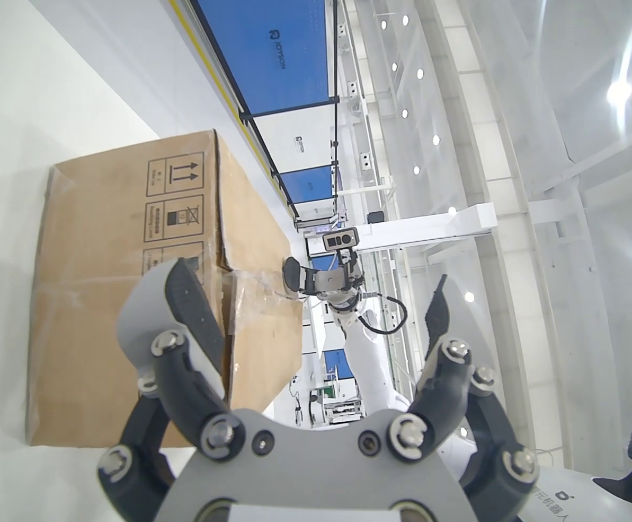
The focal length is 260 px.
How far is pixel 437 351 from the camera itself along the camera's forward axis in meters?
0.082

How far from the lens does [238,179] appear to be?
241 mm

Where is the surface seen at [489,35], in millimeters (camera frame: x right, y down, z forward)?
(3141, -4104, 4252)

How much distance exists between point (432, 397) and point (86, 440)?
0.228 metres

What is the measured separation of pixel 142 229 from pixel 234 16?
2.467 meters

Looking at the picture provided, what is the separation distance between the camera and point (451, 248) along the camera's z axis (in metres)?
5.678

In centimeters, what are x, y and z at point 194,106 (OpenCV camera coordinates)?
(-87.1, -110.9, 178.2)

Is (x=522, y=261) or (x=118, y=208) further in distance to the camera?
(x=522, y=261)

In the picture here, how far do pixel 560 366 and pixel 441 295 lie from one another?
230.30 inches

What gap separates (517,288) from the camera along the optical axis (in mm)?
4208

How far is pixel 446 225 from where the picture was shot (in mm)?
5112

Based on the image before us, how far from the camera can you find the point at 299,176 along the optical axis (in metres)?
4.020

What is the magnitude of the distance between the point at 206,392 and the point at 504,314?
572.1 cm

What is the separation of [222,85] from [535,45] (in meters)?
4.678

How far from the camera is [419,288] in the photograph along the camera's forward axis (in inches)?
253.90

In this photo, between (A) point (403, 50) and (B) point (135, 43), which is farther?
(A) point (403, 50)

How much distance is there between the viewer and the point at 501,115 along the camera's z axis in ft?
14.592

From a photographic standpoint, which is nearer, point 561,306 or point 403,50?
point 561,306

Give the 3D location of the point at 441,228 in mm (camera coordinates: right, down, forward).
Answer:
(2554, -656, 5144)

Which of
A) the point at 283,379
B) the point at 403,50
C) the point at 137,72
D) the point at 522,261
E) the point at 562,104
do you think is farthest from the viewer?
the point at 403,50

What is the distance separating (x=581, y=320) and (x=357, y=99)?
21.038 ft

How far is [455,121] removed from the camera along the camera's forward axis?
16.856 feet

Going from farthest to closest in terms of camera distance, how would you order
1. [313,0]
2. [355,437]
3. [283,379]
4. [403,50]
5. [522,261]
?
[403,50], [522,261], [313,0], [283,379], [355,437]
